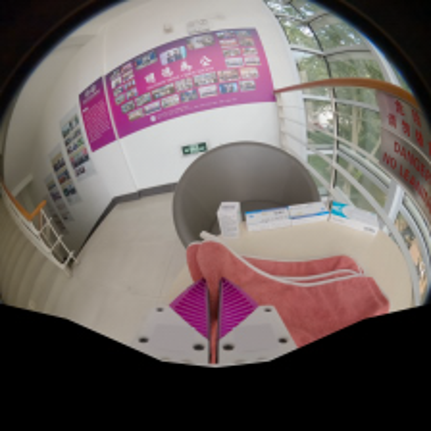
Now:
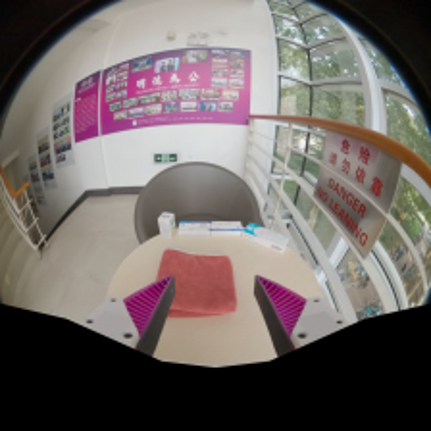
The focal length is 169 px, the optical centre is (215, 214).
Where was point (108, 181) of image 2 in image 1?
[136, 184]
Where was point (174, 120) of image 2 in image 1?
[195, 108]
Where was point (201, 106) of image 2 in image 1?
[221, 89]
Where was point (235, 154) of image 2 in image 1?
[268, 134]
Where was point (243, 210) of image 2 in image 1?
[299, 190]
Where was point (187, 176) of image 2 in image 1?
[228, 159]
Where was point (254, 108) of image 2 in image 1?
[277, 83]
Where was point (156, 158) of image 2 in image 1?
[184, 151]
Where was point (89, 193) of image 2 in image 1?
[117, 199]
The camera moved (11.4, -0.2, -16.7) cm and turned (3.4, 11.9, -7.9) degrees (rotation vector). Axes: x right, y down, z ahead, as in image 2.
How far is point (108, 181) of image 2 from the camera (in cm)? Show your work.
In image 1: (136, 184)
Lens distortion: too large to triangulate
Depth by eye ≈ 238.7 cm
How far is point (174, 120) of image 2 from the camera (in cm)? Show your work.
In image 1: (195, 108)
Lens distortion: too large to triangulate
Depth by eye ≈ 192.7 cm
